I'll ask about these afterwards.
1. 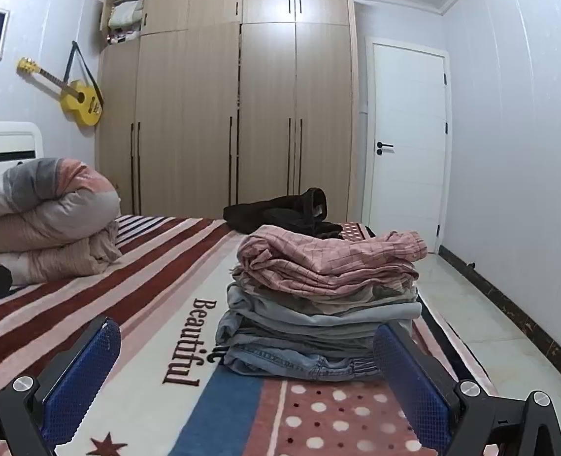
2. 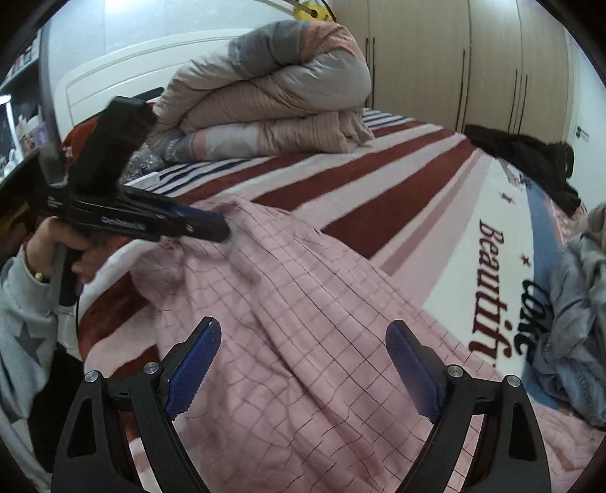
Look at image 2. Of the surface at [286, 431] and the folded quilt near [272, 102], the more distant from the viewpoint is the folded quilt near [272, 102].
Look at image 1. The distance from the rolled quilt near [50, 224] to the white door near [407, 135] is 2.8 metres.
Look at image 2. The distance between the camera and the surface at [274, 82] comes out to 0.4 metres.
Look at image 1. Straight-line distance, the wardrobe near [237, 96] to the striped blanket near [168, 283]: 1.7 metres.
